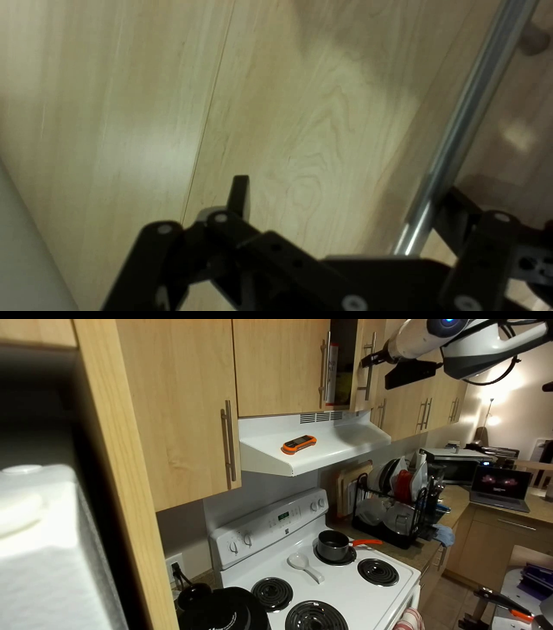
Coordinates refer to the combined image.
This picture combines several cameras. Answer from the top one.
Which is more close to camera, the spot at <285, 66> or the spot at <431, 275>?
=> spot at <431, 275>
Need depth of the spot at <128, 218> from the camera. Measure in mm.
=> 585
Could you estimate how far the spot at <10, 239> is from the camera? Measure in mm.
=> 951
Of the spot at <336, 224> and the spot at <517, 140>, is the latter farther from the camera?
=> no
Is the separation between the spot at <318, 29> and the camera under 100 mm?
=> no
